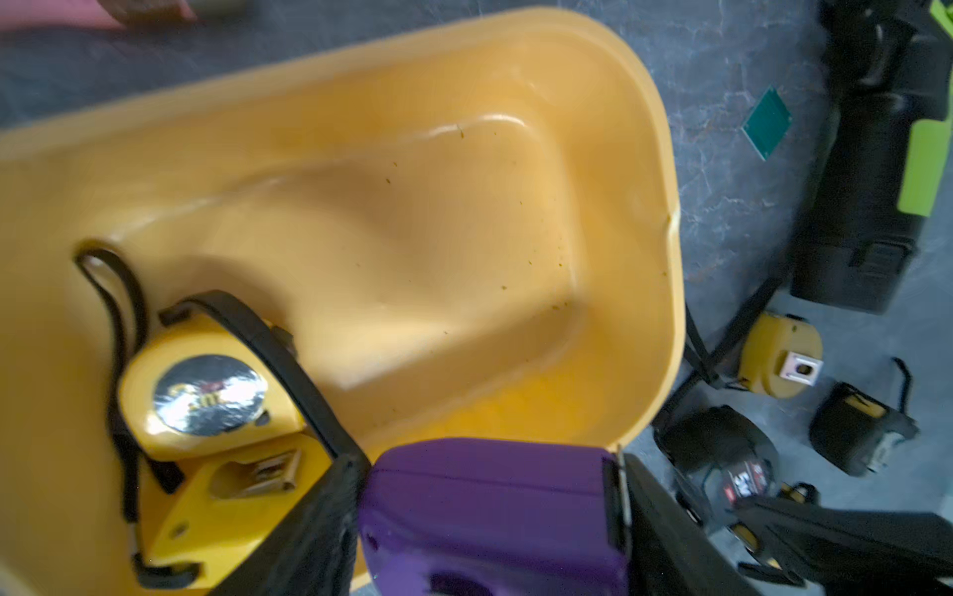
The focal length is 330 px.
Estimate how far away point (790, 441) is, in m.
0.297
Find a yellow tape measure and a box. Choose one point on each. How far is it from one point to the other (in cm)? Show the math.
Yellow tape measure: pixel (778, 356), depth ≈ 23.5 cm
Box: pixel (465, 207), depth ≈ 17.4 cm
Gap in the image plane ≈ 23.4 cm
Depth gap = 23.5 − 17.4 = 6.1 cm
Total distance = √(gap in the image plane² + depth gap²) = √(23.4² + 6.1²) = 24.2 cm
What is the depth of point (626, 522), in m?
0.072
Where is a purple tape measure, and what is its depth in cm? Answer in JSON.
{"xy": [490, 505], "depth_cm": 7.5}
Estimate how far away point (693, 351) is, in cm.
23.8
